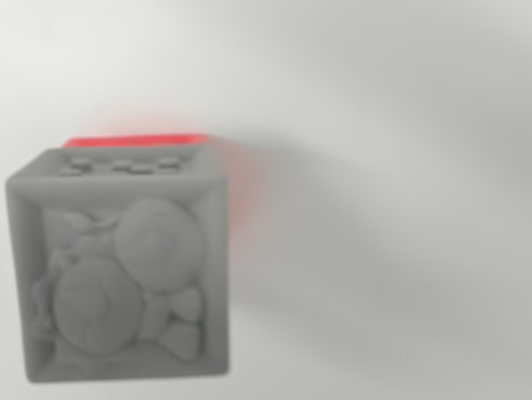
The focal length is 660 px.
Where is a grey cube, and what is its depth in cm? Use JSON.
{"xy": [118, 226], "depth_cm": 16.5}
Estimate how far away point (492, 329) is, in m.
0.284
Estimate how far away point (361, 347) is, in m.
0.286
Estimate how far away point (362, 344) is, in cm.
28.6
